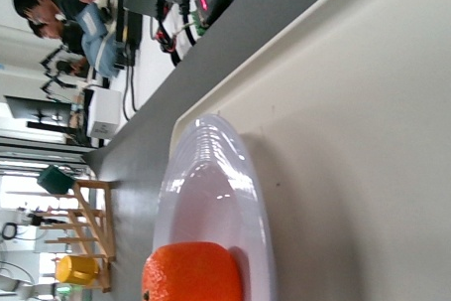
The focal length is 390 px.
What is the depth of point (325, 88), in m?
0.193
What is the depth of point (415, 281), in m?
0.136
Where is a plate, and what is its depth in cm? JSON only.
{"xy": [211, 200], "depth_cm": 28.2}
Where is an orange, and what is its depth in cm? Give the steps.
Position in the image: (186, 274)
Opposite edges: (142, 292), (242, 292)
Size in the image = 242 − 142 = 100 px
Actual size ≈ 6.2 cm
Distance = focal length × actual size ÷ size in the image = 390 × 6.2 ÷ 100 = 24.2 cm
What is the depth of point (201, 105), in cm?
33.9
